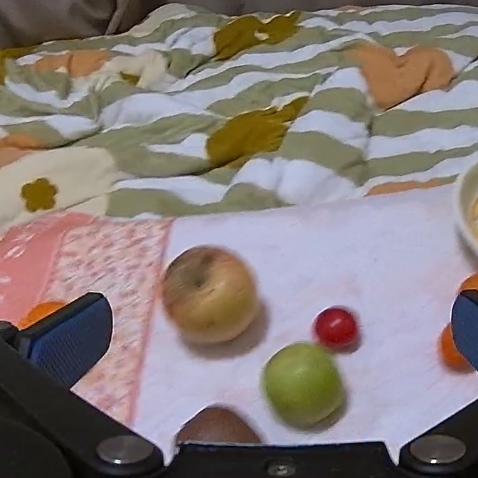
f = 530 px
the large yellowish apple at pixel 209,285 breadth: 6.5 cm
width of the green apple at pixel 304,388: 4.8 cm
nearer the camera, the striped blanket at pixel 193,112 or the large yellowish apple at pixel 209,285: The large yellowish apple
